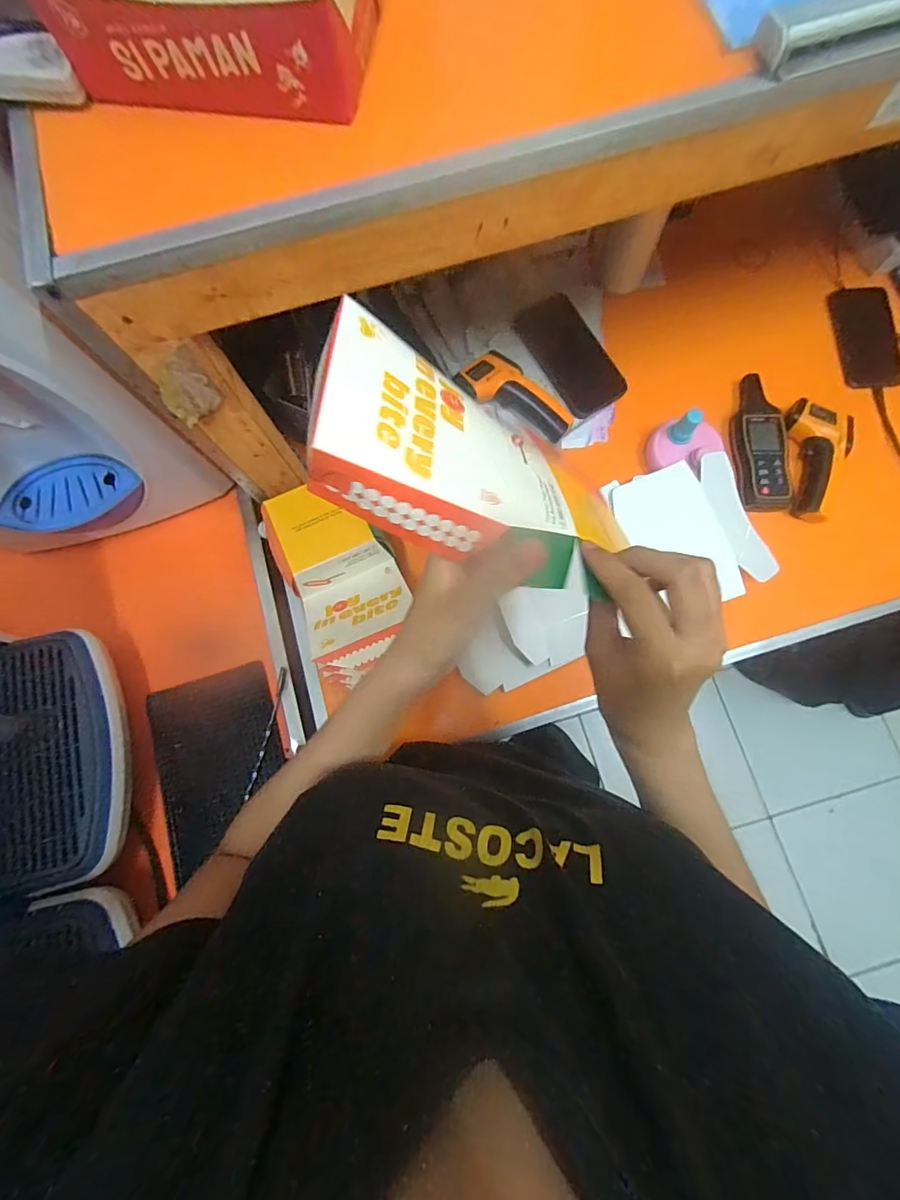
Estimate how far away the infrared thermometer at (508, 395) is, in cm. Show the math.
Edges: (469, 363), (568, 433)
Actual span ≈ 15.4 cm
Span in the image = sqrt((568 - 469)^2 + (433 - 363)^2) = 121 px
Focal length ≈ 480 px
Depth = focal length * actual span / span in the image = 480 * 15.4 / 121 = 61.1 cm
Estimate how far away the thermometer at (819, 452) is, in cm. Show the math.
Edges: (807, 399), (807, 520)
Actual span ≈ 15.3 cm
Span in the image = 520 - 399 = 121 px
Depth = focal length * actual span / span in the image = 480 * 15.3 / 121 = 60.7 cm
